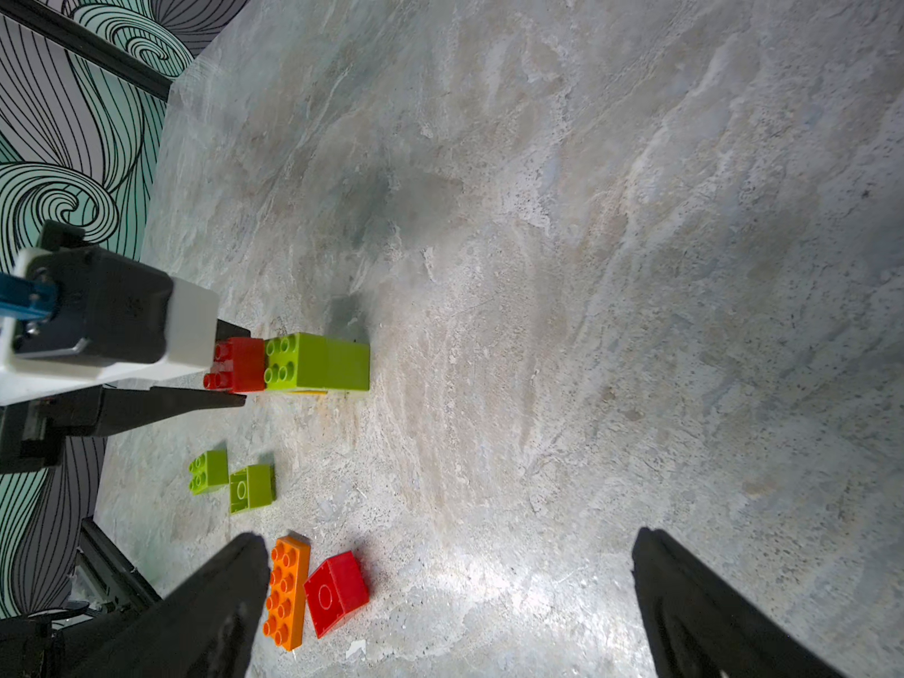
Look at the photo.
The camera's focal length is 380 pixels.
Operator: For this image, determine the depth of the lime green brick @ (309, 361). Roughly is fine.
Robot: 23 centimeters.
